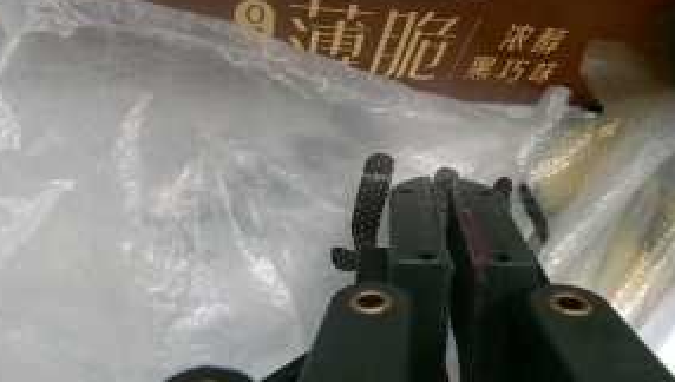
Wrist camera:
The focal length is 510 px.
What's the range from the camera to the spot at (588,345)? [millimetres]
Depth: 60 millimetres.
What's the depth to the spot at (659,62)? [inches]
Roughly 5.7 inches from the viewpoint.
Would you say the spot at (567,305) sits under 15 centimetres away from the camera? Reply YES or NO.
YES.
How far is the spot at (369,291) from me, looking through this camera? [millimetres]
The camera is 74 millimetres from the spot at (369,291).
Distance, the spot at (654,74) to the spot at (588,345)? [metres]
About 0.122 metres.
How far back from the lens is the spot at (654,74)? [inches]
5.8 inches from the camera.
